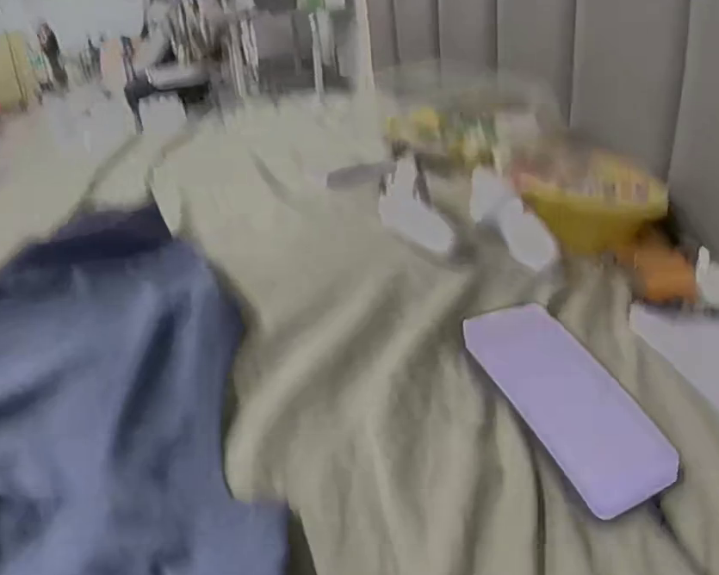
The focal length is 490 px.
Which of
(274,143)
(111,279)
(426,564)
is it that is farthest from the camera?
(274,143)

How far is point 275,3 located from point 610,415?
3.881 meters

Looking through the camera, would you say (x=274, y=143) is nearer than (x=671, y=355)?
No

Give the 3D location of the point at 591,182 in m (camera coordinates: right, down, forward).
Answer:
(0.250, -0.119, 0.494)

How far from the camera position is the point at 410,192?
0.483 meters

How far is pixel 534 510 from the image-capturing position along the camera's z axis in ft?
0.763

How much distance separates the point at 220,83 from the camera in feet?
13.165

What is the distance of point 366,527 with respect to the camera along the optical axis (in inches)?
8.84

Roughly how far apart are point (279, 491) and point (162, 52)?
414.6 centimetres

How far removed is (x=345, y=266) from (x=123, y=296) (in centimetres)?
19.6

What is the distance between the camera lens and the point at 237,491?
23.8 centimetres

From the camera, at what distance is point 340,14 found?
12.038 feet

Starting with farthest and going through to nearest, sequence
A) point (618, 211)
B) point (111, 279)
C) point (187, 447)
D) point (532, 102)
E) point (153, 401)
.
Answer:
1. point (532, 102)
2. point (618, 211)
3. point (111, 279)
4. point (153, 401)
5. point (187, 447)

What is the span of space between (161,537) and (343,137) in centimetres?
70.9

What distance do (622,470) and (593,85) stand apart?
1.570 ft

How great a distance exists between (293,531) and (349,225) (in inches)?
13.54

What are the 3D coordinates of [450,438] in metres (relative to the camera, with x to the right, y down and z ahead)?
(0.056, 0.086, 0.277)

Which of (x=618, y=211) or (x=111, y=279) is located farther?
(x=618, y=211)

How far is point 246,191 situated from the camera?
1.973 feet

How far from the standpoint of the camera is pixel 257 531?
0.692 ft

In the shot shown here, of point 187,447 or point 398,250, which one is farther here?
point 398,250

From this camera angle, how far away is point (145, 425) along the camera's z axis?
0.265m

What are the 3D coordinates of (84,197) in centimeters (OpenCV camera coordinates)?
(-39.1, -14.7, 63.5)
